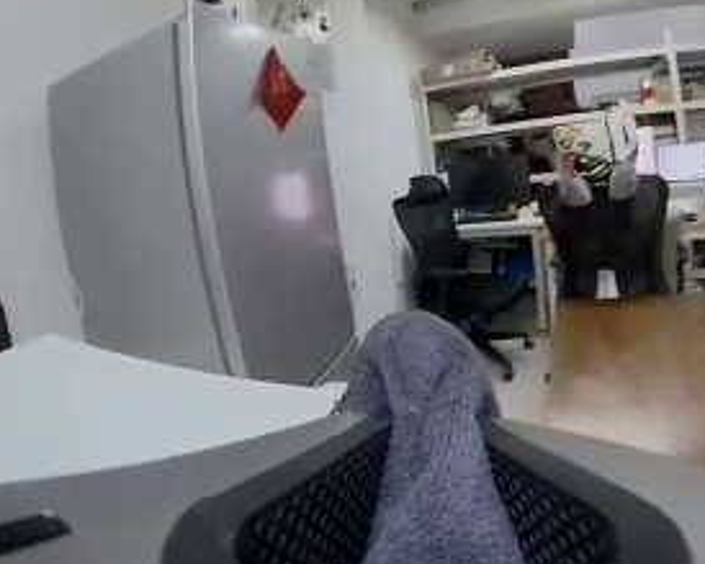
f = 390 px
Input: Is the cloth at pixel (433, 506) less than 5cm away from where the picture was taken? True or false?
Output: False.
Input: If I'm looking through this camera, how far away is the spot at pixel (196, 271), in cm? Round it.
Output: 75cm.
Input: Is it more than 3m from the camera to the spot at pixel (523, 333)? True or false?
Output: False.
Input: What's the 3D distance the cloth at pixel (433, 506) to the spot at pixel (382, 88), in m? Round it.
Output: Roughly 2.66m in a straight line.
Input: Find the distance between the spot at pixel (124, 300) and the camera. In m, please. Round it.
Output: Estimated at 0.86m.
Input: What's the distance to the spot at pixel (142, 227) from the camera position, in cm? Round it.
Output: The depth is 78cm.
